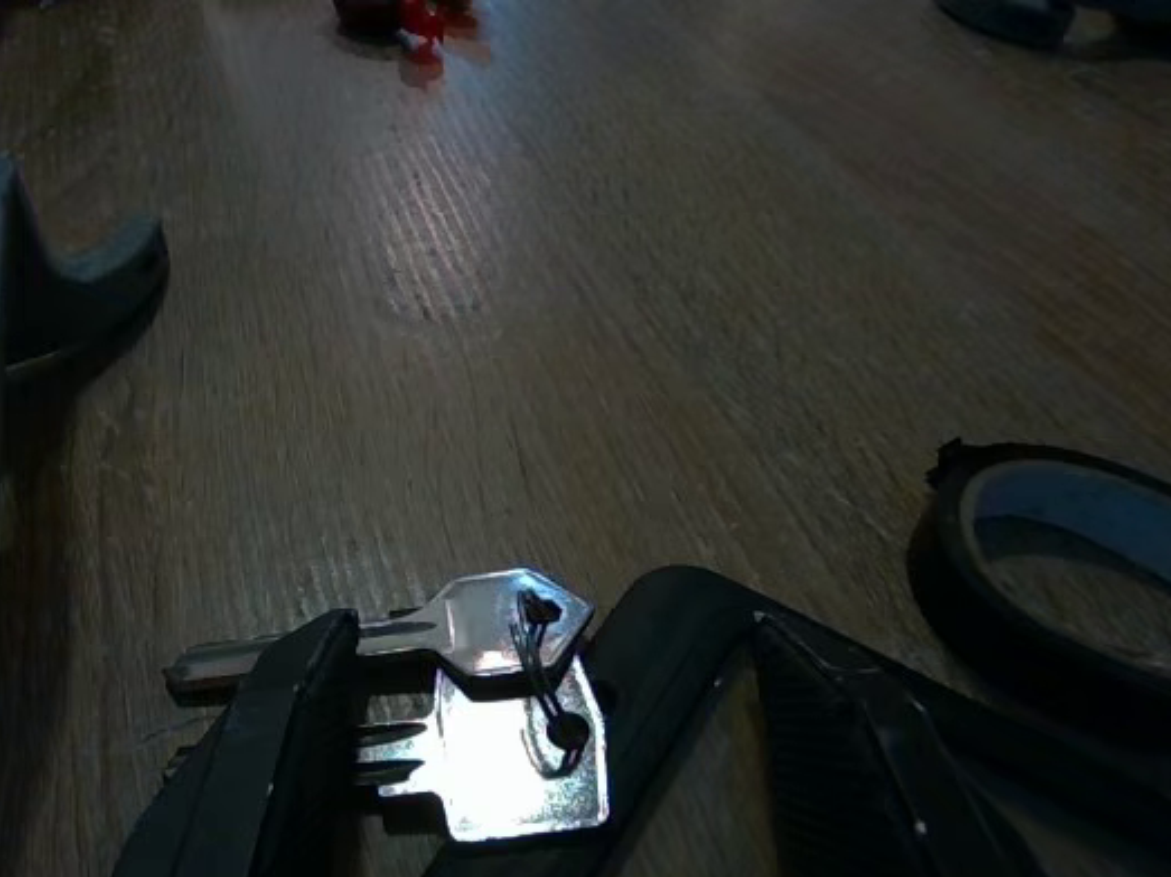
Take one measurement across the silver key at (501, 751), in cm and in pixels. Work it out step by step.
Real size ≈ 2.8 cm
Edges: (360, 766), (602, 742)
Size in the image = √((602 - 360)² + (766 - 742)²) = 243 px
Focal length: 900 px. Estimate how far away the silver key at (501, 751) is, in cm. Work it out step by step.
Depth = focal length · real size / size in the image = 900 · 2.8 / 243 = 10.4 cm
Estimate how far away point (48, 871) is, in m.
0.097
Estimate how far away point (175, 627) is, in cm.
11.8
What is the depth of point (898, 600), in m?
0.124
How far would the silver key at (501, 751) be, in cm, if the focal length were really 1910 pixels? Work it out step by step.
Depth = focal length · real size / size in the image = 1910 · 2.8 / 243 = 22.0 cm
